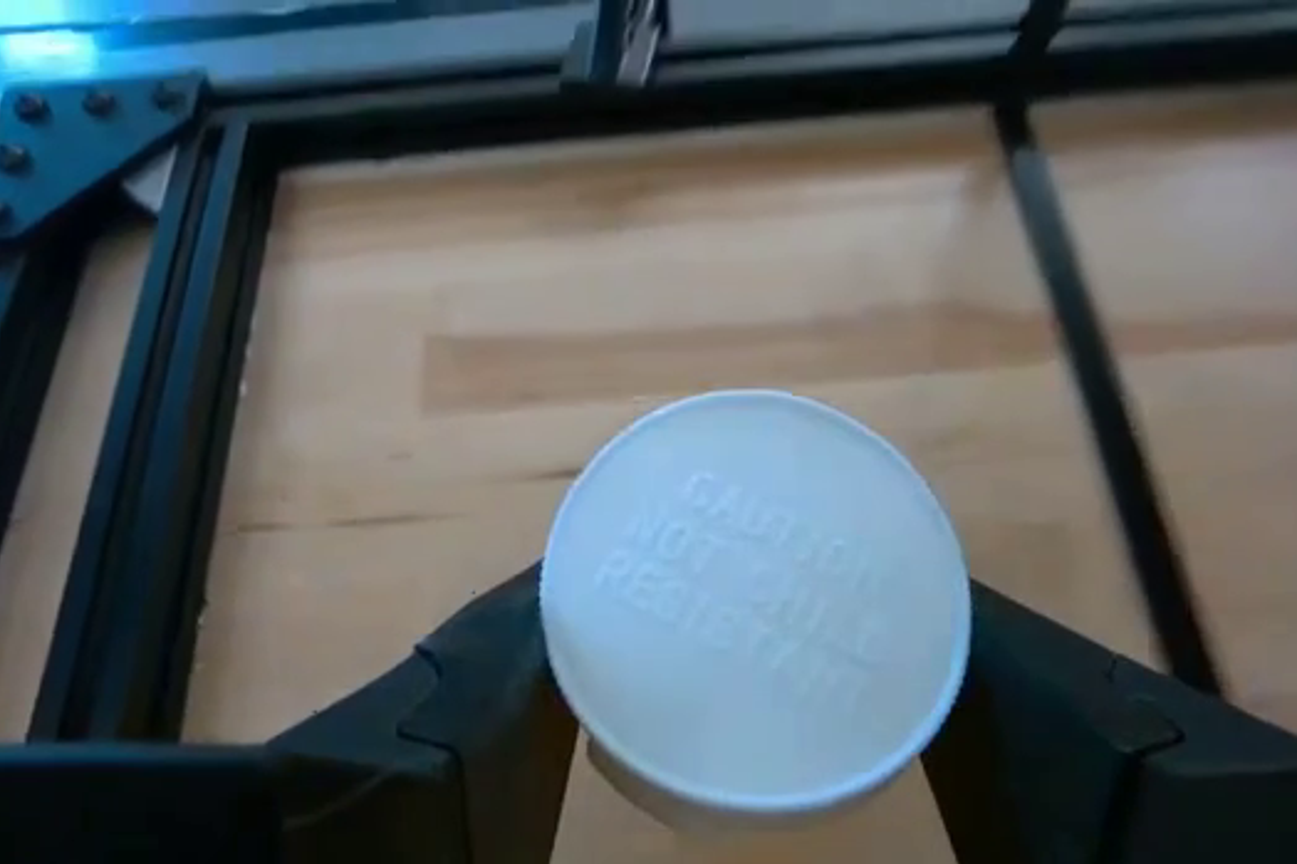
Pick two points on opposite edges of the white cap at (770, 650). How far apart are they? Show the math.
True size ≈ 4.6 cm
Opposite edges: (687, 399), (824, 810)
Size in the image = sqrt((824 - 687)^2 + (810 - 399)^2) = 433 px
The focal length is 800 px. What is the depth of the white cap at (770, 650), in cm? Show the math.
Depth = focal length * true size / size in the image = 800 * 4.6 / 433 = 8.5 cm
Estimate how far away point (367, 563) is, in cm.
19.6
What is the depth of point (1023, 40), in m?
0.24
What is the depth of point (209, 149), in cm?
24.2
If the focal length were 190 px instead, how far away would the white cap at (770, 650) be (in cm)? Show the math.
Depth = focal length * true size / size in the image = 190 * 4.6 / 433 = 2.0 cm
